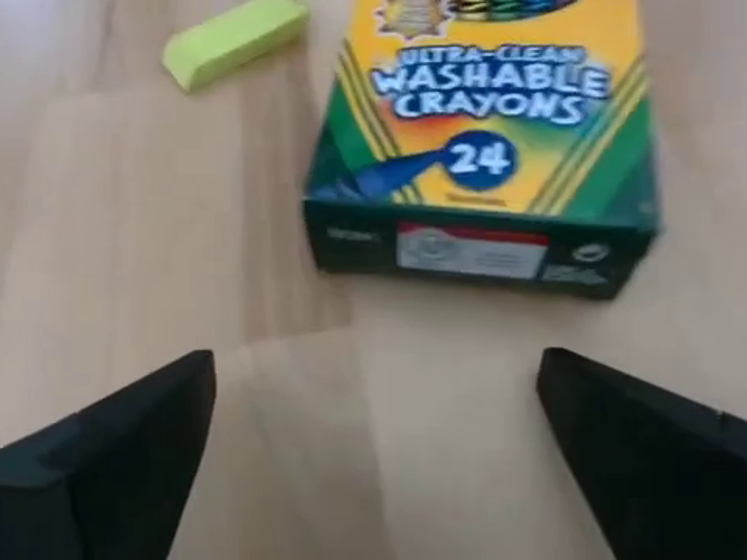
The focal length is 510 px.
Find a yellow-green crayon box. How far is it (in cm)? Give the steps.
Pixel: (484, 176)
Opposite edges: (316, 149), (651, 149)
Apparent size = 651 - 316 = 335 px
Actual size ≈ 6.9 cm
Distance = focal length × actual size / apparent size = 510 × 6.9 / 335 = 10.5 cm
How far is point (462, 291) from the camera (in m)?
0.123
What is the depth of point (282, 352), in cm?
12.1
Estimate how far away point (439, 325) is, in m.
0.120
